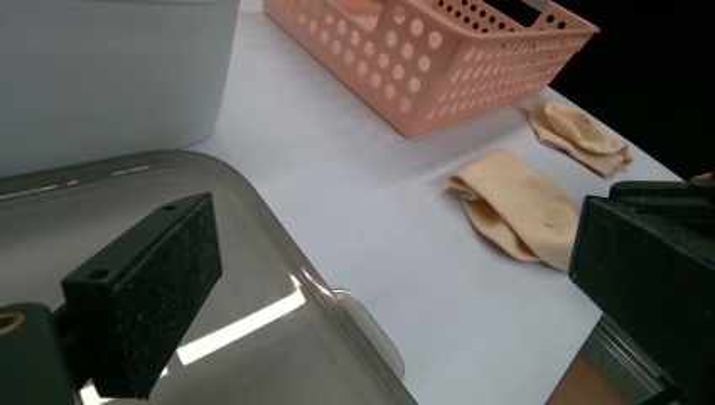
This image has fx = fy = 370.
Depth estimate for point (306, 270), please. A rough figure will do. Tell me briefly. 16 cm, roughly.
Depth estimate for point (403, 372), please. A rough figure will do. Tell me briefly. 14 cm, roughly.
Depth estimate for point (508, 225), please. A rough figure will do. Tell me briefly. 22 cm, roughly.
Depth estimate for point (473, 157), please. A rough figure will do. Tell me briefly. 29 cm, roughly.
